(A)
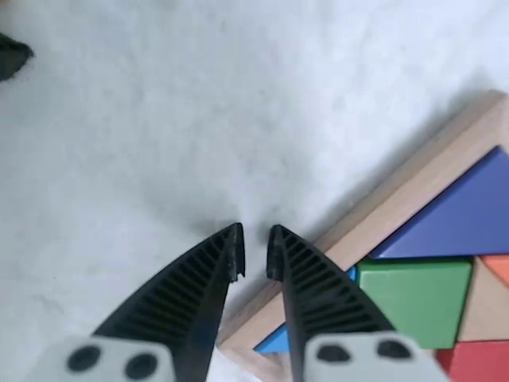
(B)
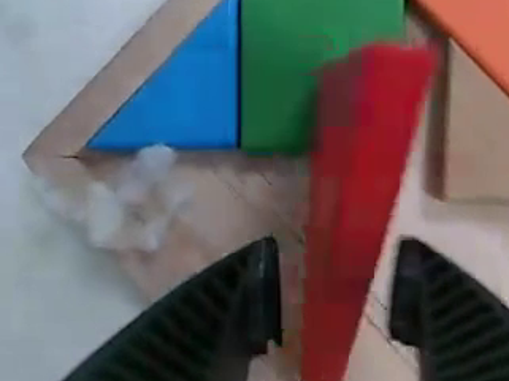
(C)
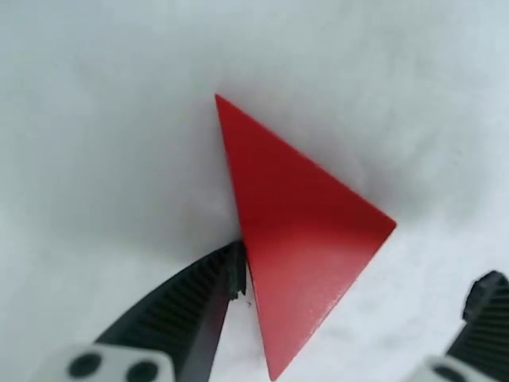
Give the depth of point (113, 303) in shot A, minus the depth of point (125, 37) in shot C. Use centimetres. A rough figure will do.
4 cm
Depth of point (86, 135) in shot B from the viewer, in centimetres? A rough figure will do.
Around 17 cm
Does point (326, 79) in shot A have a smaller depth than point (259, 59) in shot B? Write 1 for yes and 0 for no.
1
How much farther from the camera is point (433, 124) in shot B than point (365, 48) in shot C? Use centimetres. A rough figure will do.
5 cm
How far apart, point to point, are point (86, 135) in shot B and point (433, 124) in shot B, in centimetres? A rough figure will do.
Around 8 cm
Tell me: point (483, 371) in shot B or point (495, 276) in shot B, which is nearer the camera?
Point (483, 371) in shot B
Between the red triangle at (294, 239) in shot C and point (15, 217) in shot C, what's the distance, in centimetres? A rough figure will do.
Around 9 cm
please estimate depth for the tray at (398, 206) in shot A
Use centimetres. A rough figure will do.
Around 11 cm
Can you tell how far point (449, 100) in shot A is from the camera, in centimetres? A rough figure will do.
Around 11 cm
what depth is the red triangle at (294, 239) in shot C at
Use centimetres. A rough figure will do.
Around 11 cm
